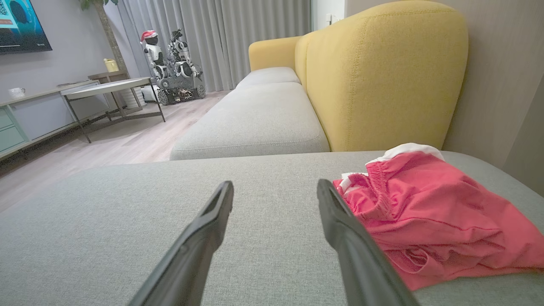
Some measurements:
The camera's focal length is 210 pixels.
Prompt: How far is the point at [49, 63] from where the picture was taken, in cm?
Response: It's roughly 208.9 cm from the lens.

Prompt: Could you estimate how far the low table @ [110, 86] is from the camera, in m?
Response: The depth is 1.858 m.

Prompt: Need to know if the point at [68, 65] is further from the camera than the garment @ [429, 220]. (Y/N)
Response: Y

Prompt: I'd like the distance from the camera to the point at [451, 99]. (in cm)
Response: It's roughly 52.5 cm from the lens.

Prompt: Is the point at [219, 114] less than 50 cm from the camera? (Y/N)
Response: N

